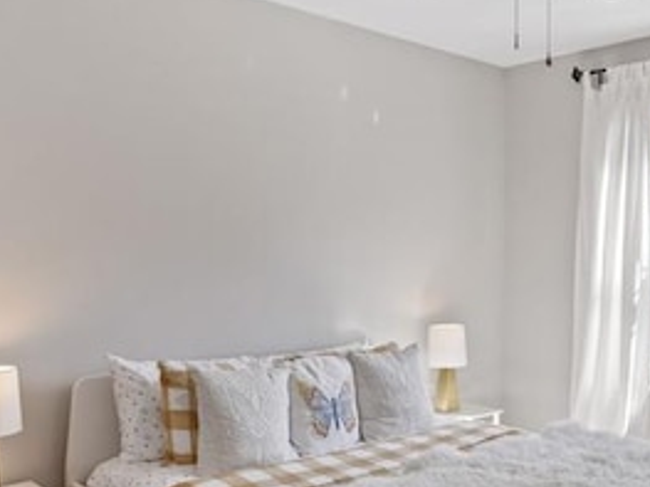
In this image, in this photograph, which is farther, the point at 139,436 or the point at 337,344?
the point at 337,344

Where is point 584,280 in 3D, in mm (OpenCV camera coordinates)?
(1573, 224, 4238)

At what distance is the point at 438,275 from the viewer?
4.53 m

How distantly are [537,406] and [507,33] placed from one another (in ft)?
7.77

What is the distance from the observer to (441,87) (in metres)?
4.57

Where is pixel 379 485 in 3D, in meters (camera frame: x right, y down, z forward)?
(0.18, 0.78, 2.36)

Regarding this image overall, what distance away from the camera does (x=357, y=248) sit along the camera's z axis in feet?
13.7

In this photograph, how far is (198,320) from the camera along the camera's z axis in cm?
364

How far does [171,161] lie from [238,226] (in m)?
0.43

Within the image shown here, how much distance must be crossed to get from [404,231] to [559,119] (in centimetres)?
127

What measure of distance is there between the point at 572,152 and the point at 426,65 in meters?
1.06

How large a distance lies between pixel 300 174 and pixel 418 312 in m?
1.14

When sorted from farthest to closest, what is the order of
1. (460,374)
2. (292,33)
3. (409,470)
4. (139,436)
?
(460,374)
(292,33)
(139,436)
(409,470)

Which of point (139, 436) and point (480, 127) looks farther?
point (480, 127)

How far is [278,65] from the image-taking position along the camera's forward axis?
390 centimetres

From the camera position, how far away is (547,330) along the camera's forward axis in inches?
181

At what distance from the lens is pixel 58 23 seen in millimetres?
3326

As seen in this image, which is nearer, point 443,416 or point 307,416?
point 307,416

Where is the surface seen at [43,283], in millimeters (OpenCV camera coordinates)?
(-1085, 167, 3270)

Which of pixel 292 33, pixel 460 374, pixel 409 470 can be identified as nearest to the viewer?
pixel 409 470

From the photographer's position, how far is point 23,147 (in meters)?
3.25

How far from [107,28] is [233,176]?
817 millimetres

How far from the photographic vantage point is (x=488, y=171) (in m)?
4.81
